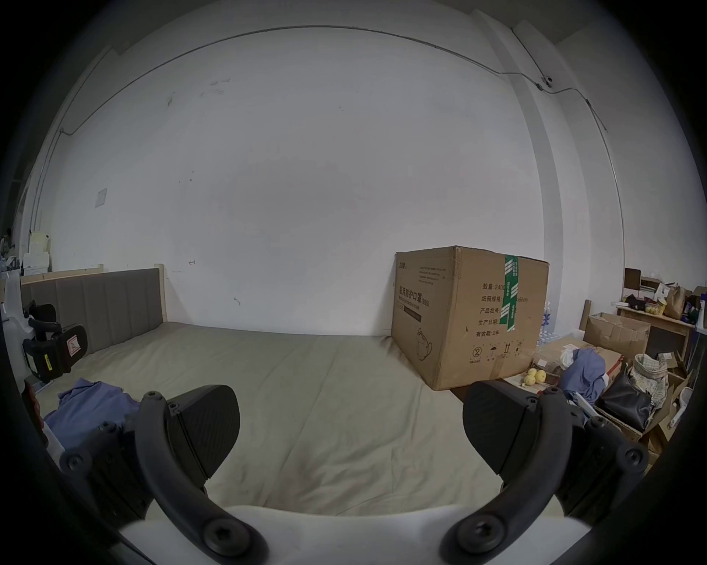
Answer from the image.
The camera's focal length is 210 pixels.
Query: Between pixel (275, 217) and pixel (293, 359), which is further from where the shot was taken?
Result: Pixel (275, 217)
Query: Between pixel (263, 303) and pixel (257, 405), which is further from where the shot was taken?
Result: Pixel (263, 303)
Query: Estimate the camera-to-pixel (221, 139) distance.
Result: 98.4 cm
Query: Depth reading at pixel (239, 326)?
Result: 112.7 cm
